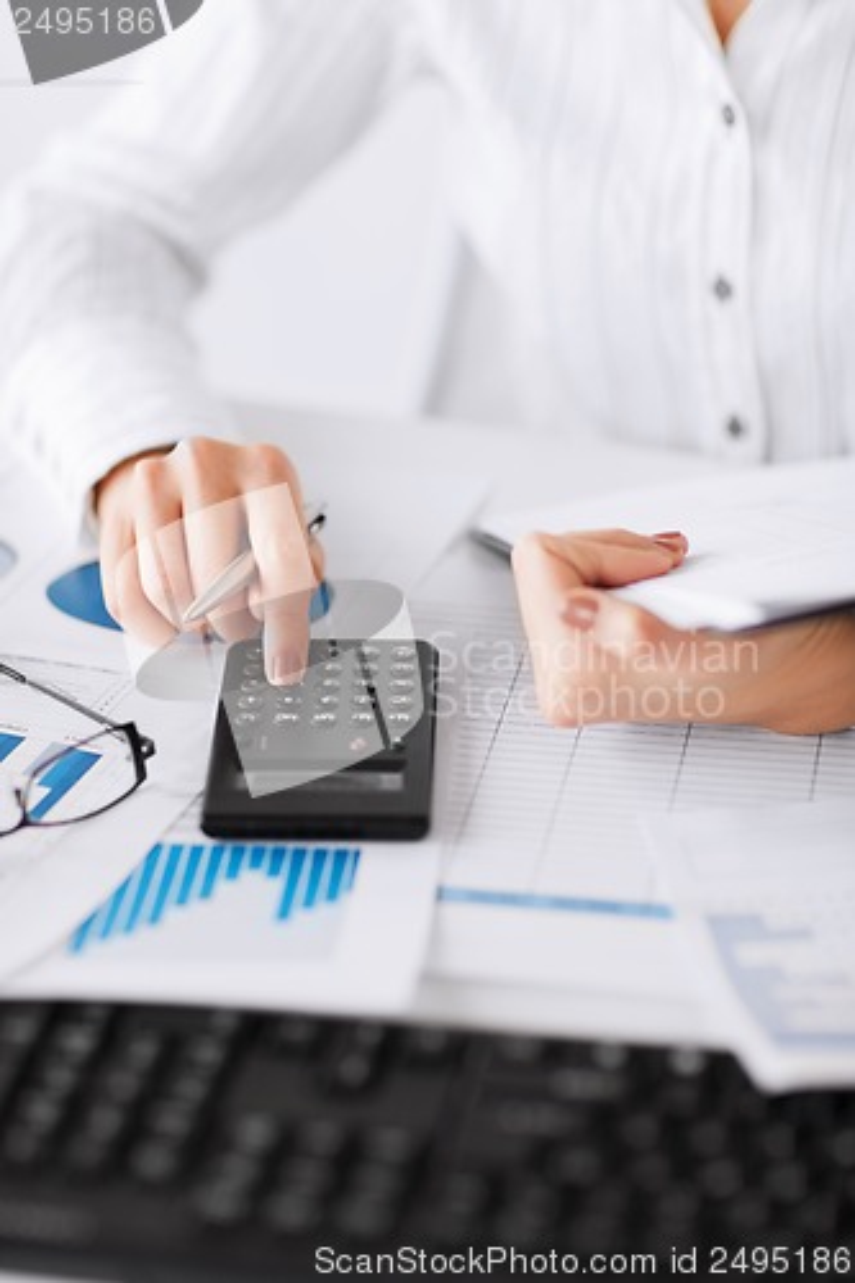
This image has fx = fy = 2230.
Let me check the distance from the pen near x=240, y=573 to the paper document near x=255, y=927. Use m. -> 0.202
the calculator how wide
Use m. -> 0.086
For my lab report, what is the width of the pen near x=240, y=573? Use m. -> 0.012
